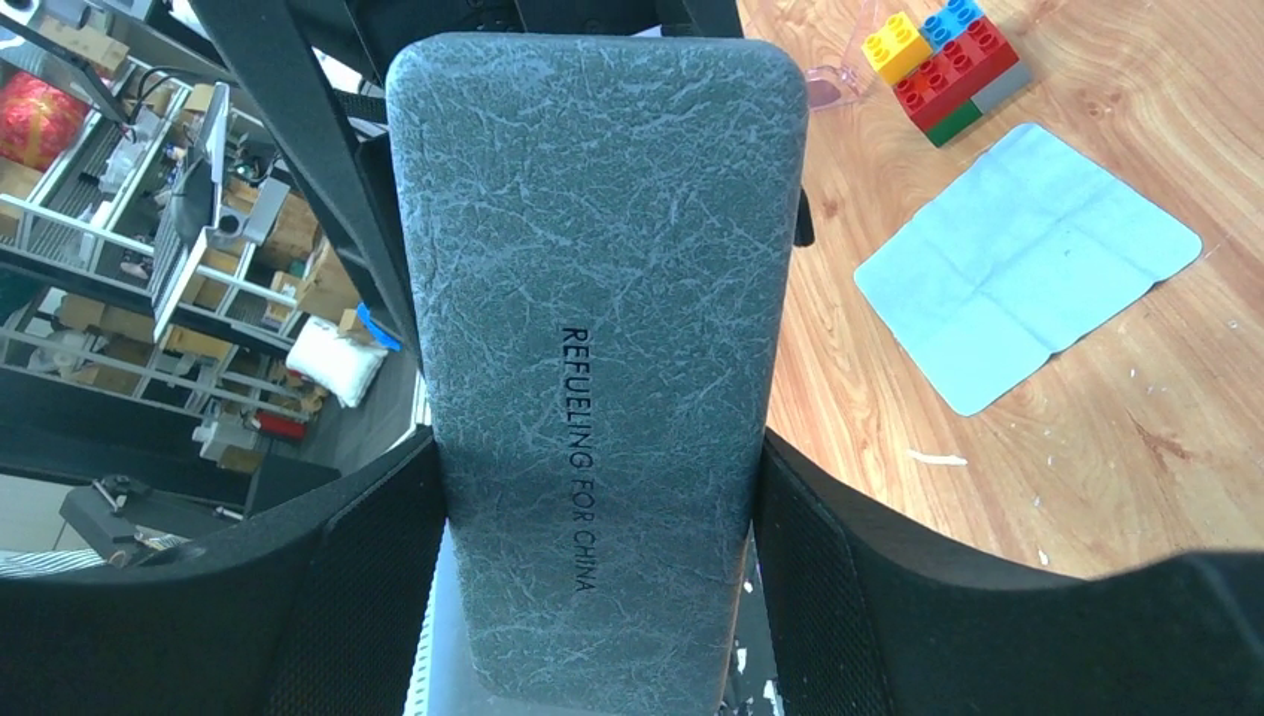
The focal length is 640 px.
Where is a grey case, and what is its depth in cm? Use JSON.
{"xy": [598, 152], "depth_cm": 9.6}
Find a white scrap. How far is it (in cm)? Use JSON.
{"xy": [954, 461], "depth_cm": 34.6}
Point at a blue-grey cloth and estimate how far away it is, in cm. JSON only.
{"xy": [1038, 246], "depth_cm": 35.2}
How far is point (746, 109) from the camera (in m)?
0.09
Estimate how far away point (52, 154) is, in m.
4.14
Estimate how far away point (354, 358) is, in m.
4.54
